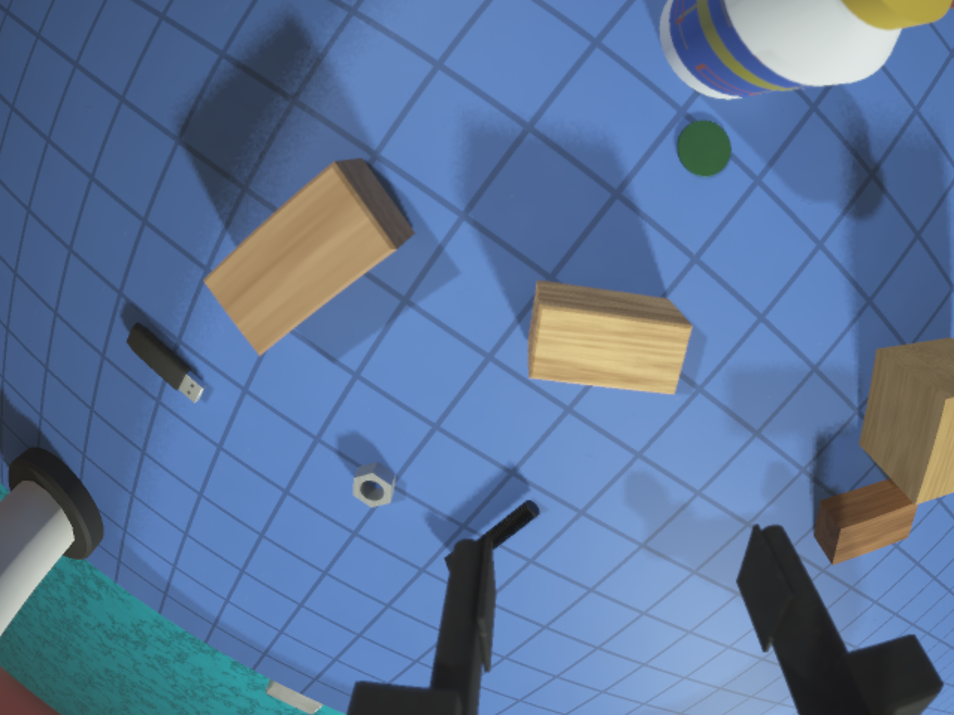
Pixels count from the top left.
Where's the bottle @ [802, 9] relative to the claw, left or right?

right

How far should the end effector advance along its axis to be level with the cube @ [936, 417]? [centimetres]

~6.8 cm

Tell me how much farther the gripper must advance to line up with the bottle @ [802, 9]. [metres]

~0.026 m

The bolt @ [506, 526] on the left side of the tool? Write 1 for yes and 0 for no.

1

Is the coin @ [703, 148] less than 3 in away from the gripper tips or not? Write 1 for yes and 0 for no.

0

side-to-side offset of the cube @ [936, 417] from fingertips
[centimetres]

right by 15.7 cm

